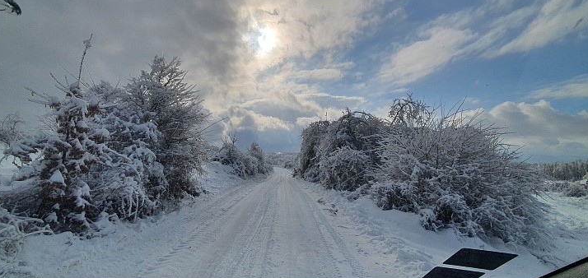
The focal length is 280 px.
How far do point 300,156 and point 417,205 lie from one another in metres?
22.5

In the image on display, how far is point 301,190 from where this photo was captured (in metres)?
19.6

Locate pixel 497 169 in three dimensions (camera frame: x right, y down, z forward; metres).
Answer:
(5.88, 0.90, 8.58)

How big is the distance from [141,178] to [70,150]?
7.00 feet

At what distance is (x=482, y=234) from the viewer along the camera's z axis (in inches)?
309

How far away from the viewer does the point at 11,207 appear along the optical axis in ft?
17.1

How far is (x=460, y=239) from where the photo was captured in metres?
7.37

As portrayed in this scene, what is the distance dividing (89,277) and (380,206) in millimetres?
9030

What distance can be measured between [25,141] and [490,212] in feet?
36.2

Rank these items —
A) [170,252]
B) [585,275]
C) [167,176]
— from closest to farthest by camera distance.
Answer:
[585,275], [170,252], [167,176]

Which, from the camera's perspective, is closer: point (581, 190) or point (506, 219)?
point (581, 190)

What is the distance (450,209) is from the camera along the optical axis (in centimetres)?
833

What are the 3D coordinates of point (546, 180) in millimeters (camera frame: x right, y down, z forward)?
(7236, 1201, 8551)

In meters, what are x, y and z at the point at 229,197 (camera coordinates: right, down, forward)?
(-3.22, 2.92, 13.92)

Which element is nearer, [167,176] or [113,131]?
[113,131]

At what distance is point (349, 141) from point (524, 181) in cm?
1101

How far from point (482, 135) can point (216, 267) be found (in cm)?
884

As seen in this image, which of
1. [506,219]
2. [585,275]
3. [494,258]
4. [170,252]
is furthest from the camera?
[506,219]

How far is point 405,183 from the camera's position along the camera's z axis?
30.9ft

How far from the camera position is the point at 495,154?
29.5 feet

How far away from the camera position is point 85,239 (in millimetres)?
5507

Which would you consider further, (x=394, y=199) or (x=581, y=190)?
(x=394, y=199)

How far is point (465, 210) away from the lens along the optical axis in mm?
7934
